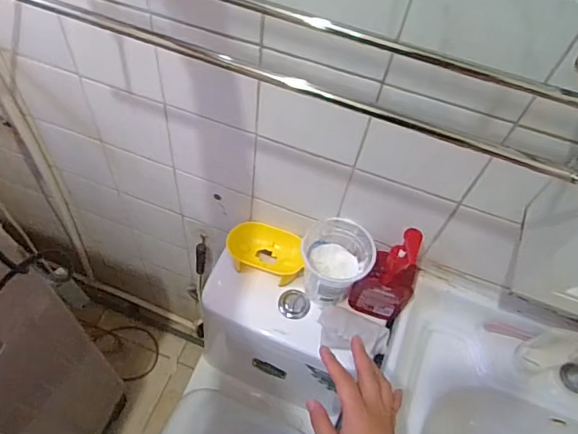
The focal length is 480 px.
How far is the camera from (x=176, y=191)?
96.1cm

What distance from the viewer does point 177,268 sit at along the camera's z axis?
1.28 meters

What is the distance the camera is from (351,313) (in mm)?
881

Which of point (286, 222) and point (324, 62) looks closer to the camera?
point (324, 62)

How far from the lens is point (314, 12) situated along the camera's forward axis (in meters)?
0.56

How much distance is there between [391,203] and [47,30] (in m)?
0.59

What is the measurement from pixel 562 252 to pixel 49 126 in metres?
0.90

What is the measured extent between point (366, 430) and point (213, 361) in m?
0.78

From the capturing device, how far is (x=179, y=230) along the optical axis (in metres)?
1.11

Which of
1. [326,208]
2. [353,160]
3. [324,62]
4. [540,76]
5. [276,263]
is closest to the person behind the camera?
[540,76]

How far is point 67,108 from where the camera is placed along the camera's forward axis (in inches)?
33.99

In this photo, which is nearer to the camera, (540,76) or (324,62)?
(540,76)

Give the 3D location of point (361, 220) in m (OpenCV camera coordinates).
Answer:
(0.116, 0.008, 0.805)

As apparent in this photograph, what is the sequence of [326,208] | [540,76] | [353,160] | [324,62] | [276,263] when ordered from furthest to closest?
[276,263] > [326,208] > [353,160] > [324,62] > [540,76]

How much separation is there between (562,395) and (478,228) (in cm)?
32.4

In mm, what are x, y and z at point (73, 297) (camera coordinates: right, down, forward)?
(-652, 243, 1395)

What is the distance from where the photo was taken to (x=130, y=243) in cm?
128.1

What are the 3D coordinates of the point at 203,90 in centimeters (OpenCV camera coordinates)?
(-12.7, -18.2, 71.8)

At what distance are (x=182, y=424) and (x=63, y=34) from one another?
790 mm

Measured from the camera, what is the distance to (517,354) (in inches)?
32.78

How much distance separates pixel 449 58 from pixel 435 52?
0.056ft

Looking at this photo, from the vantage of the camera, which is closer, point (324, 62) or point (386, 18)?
point (386, 18)

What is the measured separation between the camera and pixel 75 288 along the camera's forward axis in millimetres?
1400
